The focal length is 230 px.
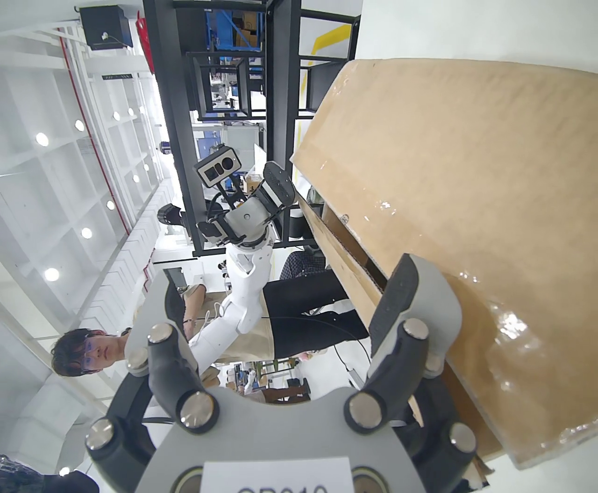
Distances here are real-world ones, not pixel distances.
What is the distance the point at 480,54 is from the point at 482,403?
1.160 feet

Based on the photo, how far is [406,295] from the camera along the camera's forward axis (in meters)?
0.08

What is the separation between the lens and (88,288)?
3.73 meters

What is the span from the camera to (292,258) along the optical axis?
62.63 inches

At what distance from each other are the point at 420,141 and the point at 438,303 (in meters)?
0.10

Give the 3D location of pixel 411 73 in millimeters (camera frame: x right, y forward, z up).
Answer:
(83, 150, 118)

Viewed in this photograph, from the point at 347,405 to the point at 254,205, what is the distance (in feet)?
0.96

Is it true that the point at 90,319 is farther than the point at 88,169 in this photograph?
No

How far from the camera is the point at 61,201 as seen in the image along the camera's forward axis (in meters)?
3.47

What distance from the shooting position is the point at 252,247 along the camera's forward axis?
0.45 m

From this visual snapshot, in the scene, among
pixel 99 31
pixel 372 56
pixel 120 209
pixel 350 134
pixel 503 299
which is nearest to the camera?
pixel 503 299

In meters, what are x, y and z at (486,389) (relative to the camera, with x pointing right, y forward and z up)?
(0.073, 0.080, -0.055)

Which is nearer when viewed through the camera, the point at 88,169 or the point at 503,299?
the point at 503,299

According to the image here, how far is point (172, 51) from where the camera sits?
623 millimetres

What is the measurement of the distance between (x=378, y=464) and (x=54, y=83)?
588.9cm

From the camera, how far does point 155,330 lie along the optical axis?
77 millimetres

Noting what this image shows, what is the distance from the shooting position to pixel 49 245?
3.15m

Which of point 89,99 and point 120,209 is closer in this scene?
point 89,99

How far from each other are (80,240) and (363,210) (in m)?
5.12

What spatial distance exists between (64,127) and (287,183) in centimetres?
548.1

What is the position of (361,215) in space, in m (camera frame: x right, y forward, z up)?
(0.050, 0.165, 0.020)

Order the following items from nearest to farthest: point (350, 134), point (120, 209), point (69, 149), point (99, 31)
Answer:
point (350, 134), point (99, 31), point (69, 149), point (120, 209)

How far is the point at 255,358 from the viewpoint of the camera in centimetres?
83.1
